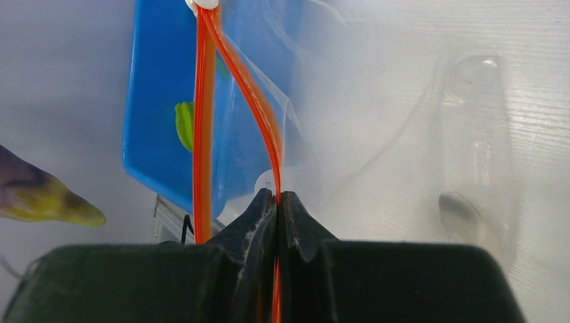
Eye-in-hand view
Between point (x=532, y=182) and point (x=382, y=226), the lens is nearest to point (x=532, y=182).
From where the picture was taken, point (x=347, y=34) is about 14.5 inches away.
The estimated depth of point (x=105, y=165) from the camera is 23.3 inches.
